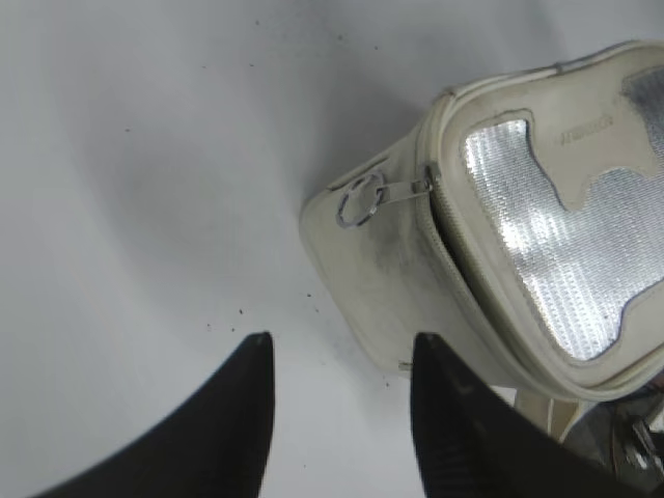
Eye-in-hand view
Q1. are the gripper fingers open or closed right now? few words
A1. open, with a gap between

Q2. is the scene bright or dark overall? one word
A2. Bright

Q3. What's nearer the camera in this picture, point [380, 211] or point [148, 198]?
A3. point [380, 211]

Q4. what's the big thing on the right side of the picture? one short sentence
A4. It's a cream pouch with shiny silver panels and a ring pull.

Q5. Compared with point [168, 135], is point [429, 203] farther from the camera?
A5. No.

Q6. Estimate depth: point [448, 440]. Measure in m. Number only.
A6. 0.089

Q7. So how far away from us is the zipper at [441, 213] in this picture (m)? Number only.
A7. 0.205

